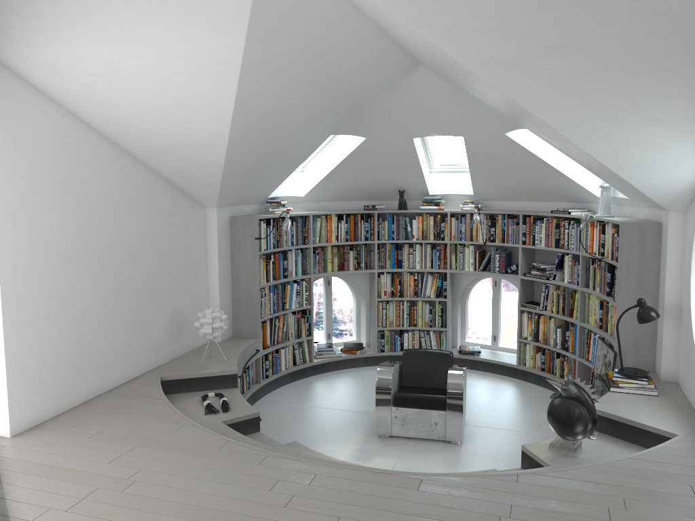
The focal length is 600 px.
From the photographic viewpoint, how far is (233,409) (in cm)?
511

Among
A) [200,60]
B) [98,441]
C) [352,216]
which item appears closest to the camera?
[200,60]

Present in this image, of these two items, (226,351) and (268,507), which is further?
(226,351)

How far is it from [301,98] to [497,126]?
7.71 ft

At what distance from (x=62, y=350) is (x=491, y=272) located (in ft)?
16.2

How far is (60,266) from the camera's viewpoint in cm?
456

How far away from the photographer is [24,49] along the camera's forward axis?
12.5ft

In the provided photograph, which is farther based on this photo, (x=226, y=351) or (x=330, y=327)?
(x=330, y=327)

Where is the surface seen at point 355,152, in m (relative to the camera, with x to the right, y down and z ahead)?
(0.09, -1.04, 6.96)

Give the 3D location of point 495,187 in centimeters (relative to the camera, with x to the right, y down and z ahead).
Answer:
(183, -68, 746)

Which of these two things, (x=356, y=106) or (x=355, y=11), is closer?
(x=355, y=11)

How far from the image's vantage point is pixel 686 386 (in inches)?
191

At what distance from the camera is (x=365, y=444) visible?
220 inches

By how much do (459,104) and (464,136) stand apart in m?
0.59

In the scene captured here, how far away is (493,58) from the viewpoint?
332cm

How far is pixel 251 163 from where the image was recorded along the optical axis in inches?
223

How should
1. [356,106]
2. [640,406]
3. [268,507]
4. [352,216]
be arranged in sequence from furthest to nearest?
[352,216]
[356,106]
[640,406]
[268,507]

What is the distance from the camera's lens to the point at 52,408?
4519 millimetres

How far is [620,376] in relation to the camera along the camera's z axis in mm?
5044

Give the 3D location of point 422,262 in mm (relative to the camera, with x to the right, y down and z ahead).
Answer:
(999, 272, 8011)

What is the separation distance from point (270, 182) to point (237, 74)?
294 centimetres

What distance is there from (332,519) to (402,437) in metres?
2.71

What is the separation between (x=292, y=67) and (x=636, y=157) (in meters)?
2.49
